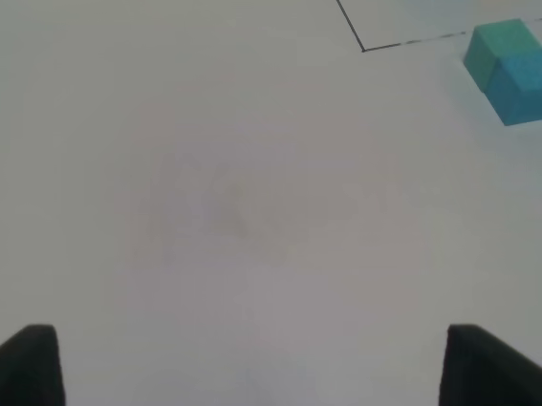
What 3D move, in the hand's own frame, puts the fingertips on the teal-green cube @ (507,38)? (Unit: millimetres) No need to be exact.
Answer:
216 millimeters right / 11 millimeters up / 389 millimeters forward
